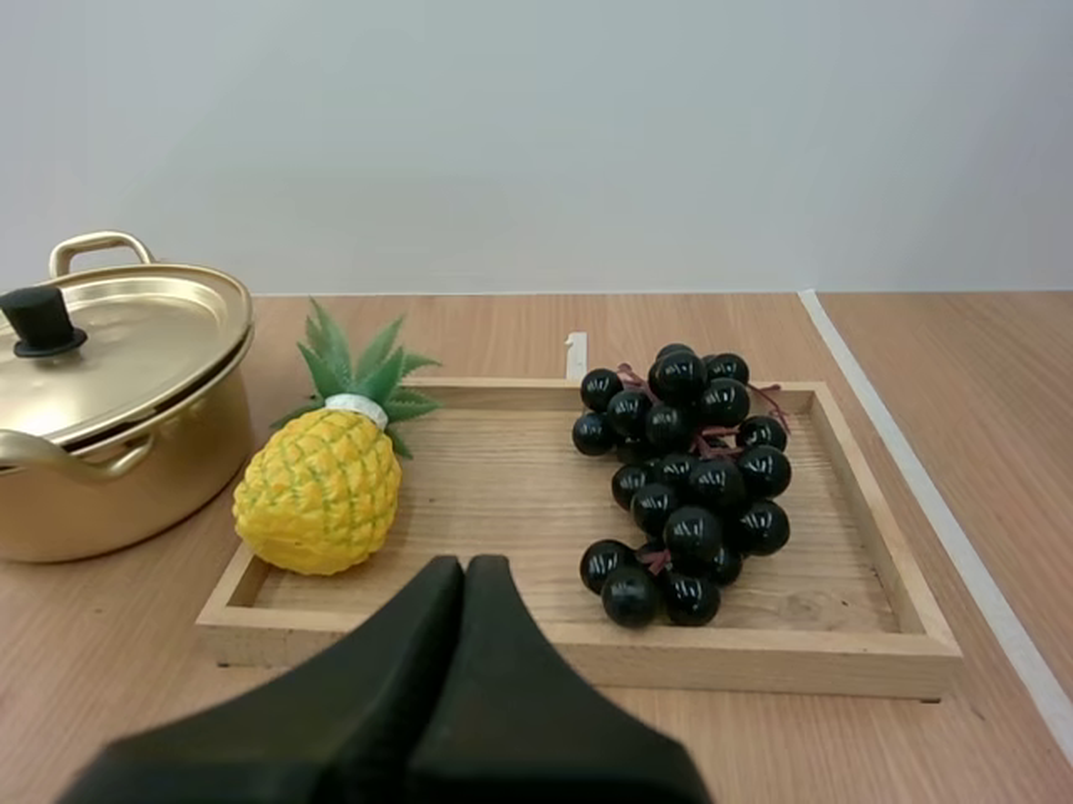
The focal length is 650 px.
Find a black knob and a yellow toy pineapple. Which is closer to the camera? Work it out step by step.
Black knob: pixel (36, 310), depth ≈ 27.5 cm
Yellow toy pineapple: pixel (319, 493), depth ≈ 23.1 cm
Depths: 23.1 < 27.5
Closer to the camera: yellow toy pineapple
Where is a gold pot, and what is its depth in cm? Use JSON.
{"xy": [124, 417], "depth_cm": 24.6}
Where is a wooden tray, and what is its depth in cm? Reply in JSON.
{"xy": [835, 615], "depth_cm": 24.1}
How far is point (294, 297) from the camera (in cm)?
49.6
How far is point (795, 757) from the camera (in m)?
0.21
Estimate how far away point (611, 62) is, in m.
0.39
